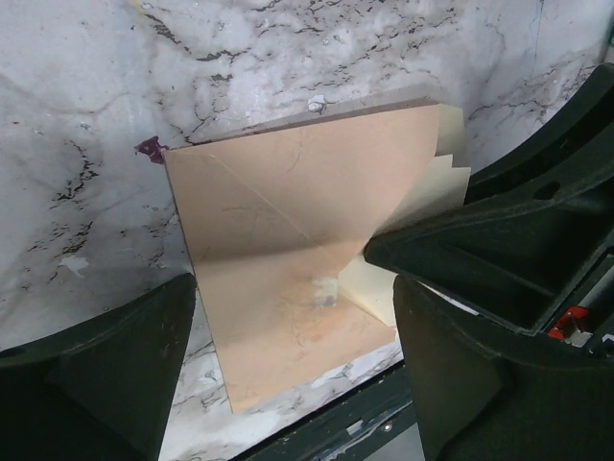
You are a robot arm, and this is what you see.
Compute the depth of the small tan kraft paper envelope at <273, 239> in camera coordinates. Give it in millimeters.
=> 160
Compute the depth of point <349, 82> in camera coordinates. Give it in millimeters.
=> 146
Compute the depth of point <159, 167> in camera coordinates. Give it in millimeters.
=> 123
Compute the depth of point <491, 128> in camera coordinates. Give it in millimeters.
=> 211
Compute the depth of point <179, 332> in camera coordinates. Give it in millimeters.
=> 131
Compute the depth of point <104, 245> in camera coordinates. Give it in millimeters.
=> 126
